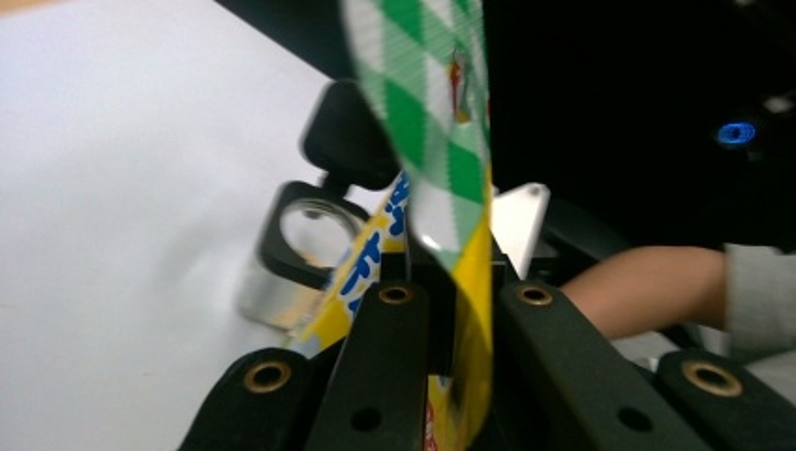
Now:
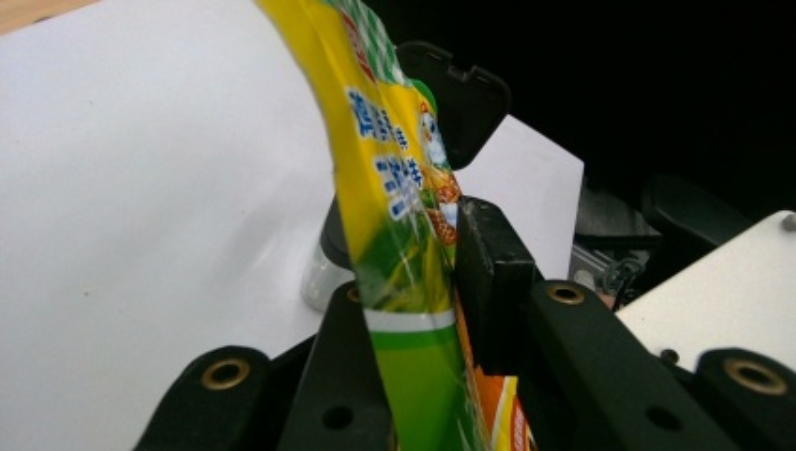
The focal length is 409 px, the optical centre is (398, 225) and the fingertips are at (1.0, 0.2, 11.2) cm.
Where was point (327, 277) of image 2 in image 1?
[262, 288]
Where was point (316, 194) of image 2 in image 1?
[247, 212]
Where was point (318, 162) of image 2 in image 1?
[252, 184]
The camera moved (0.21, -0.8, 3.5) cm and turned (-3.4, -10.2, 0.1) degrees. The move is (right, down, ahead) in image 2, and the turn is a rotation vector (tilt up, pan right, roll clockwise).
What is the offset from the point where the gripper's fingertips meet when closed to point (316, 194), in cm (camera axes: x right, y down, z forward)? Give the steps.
Match in image 1: (247, 212)
Lens distortion: small, but there's too little parallax to triangulate reliably
Depth by eye ≈ 33.8 cm
Right of the camera = (x - centre x) · depth / focal length = (316 - 398) · 33.8 / 409 = -6.8 cm
Down from the camera = (y - centre y) · depth / focal length = (194 - 225) · 33.8 / 409 = -2.6 cm
From the fingertips = (right, down, depth) - fingertips = (-6.8, -2.6, 33.8) - (1.0, 0.2, 11.2) = (-7.8, -2.8, 22.6) cm
Between the fingers? no
